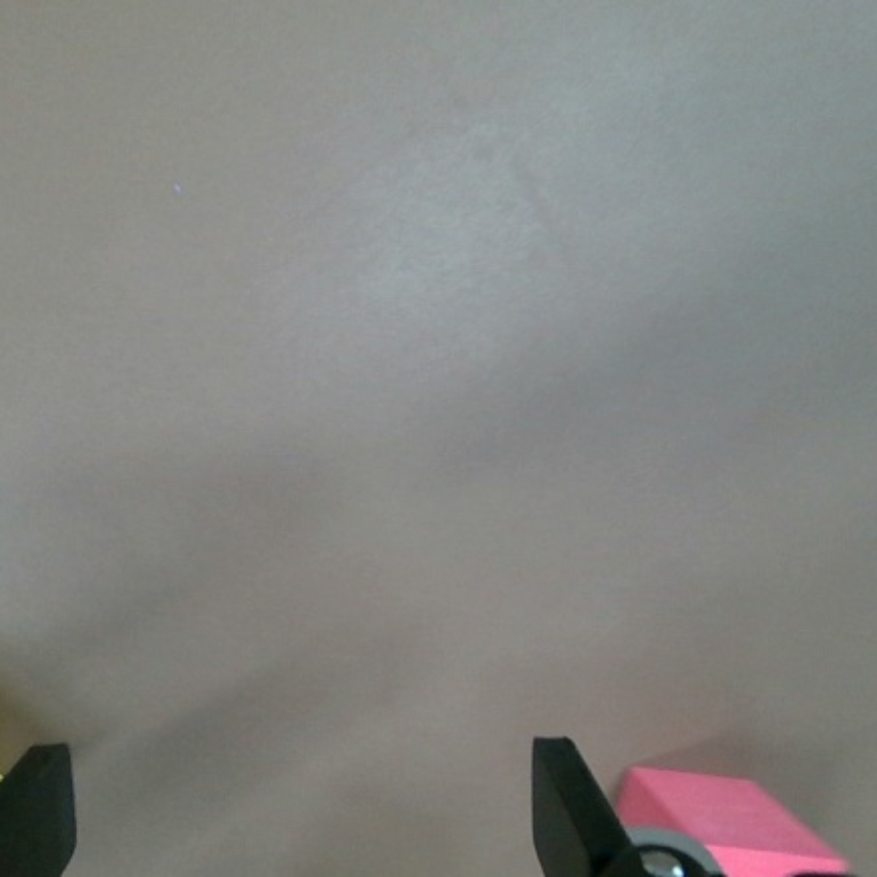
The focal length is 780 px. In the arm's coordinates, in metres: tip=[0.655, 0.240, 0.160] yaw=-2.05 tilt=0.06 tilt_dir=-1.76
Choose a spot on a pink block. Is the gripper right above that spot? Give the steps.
Pink block: at (749, 831)
Spot straight below the gripper: (304, 576)
Error right in the image ~ 0.174 m
Error up in the image ~ -0.099 m
Image right, in the arm's axes = (cos(yaw), sin(yaw)) = (cos(-2.05), sin(-2.05)) = (-0.461, -0.887)
Image up, in the arm's axes = (-sin(yaw), cos(yaw)) = (0.887, -0.461)
Move = error right * image right + error up * image up = 0.174 * (-0.461, -0.887) + (-0.099) * (0.887, -0.461) = (-0.168, -0.109) m
Goal = tip + move = (0.655, 0.240) + (-0.168, -0.109) = (0.487, 0.131) m
Length of the move = sqrt((-0.168)**2 + (-0.109)**2) = 0.200 m
Lined up (within 0.02 m)? 0.200 >= 0.02, so no
